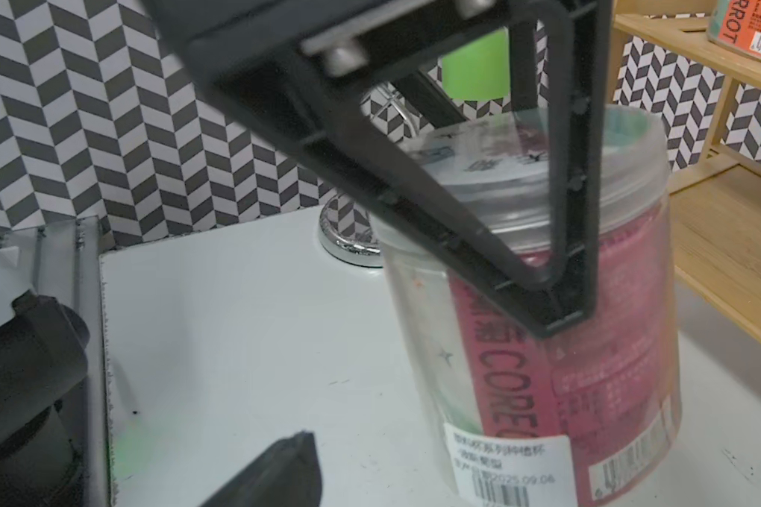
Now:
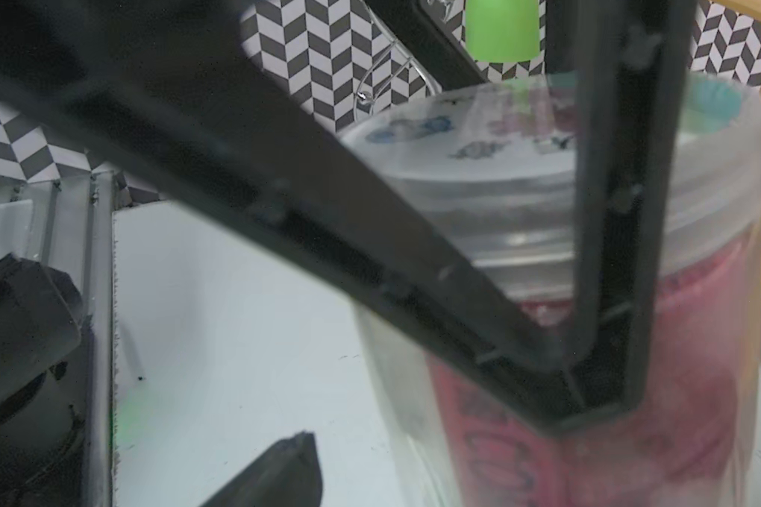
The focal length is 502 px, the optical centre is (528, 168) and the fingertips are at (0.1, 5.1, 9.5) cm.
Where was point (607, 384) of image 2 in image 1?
[574, 299]
